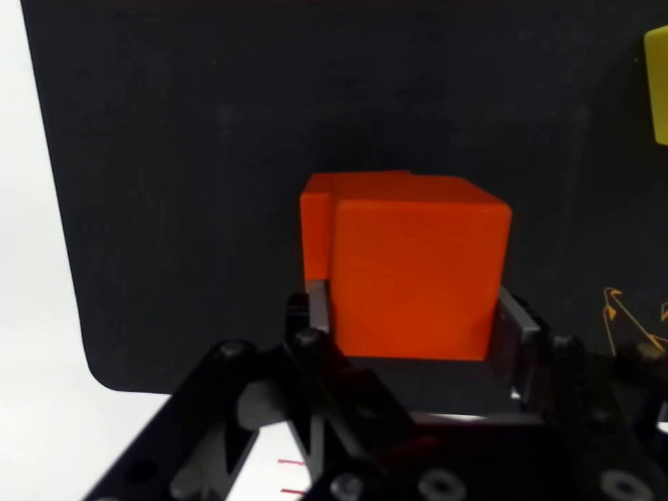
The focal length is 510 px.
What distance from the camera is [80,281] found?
296 millimetres

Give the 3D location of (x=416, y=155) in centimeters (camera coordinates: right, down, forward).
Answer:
(4.1, -4.8, 25.8)

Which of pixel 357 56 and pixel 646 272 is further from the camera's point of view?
pixel 646 272

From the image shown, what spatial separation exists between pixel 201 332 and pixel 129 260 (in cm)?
6.0

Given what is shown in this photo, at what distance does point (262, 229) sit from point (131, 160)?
0.078 m

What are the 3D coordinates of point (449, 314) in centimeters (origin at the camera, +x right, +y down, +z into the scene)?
(3.6, 2.0, 15.9)

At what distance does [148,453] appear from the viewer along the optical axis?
0.089 m

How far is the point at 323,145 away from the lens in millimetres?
259

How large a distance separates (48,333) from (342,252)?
0.813ft

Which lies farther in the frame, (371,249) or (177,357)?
(177,357)

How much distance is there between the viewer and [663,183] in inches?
10.11

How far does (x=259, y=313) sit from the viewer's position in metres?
0.295

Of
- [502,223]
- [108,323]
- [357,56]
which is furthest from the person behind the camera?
[108,323]

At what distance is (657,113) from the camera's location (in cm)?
23.1

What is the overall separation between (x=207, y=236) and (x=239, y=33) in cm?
10.7

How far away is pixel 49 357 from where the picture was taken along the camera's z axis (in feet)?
1.051

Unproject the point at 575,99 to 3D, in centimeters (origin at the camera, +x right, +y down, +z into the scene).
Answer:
(11.4, -7.1, 24.5)

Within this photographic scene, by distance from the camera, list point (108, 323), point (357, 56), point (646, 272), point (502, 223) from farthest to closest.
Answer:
point (108, 323) > point (646, 272) > point (357, 56) > point (502, 223)

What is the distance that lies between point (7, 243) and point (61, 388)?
0.102 meters

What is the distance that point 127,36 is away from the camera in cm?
24.5

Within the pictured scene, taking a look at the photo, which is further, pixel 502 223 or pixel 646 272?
pixel 646 272

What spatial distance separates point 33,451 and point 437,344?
32.6 centimetres

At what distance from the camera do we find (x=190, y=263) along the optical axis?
28.7 cm
